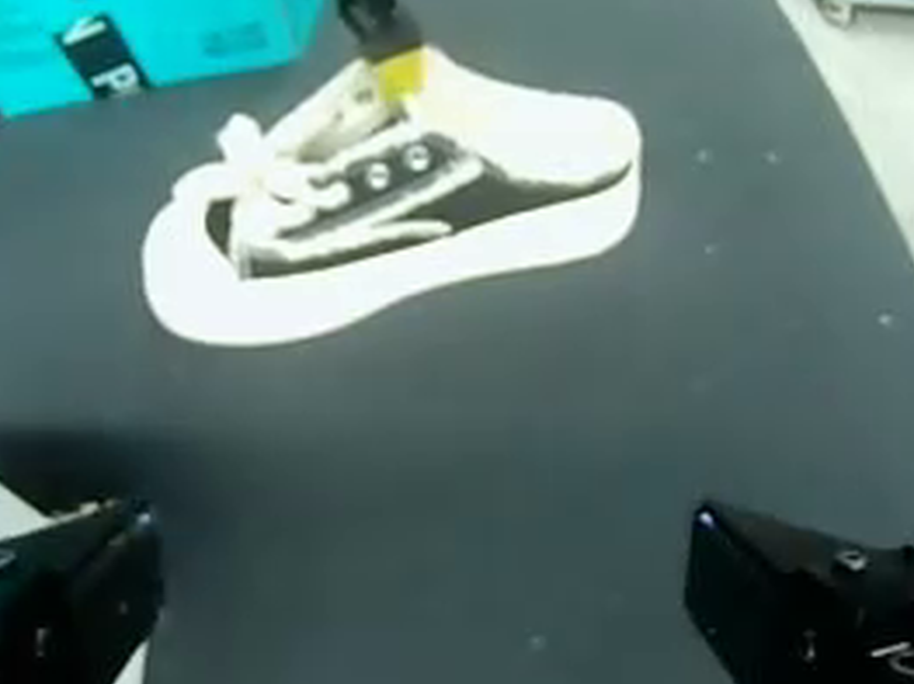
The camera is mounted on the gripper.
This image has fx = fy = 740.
Moving straight at a fixed speed, which of the shoebox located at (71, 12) or the shoe would take the camera more seconds to touch?
Answer:
the shoebox
If the arm slides the shoebox to the right in the image, does that move it away from or toward the shoe?
Answer:
toward
Is the shoebox's center x pixel coordinate less than the shoe's?
Answer:
yes
First claim: the shoe is closer to the camera than the shoebox. Second claim: the shoebox is closer to the camera than the shoe. Which should be rejected, the first claim or the second claim?
Answer:
the second claim
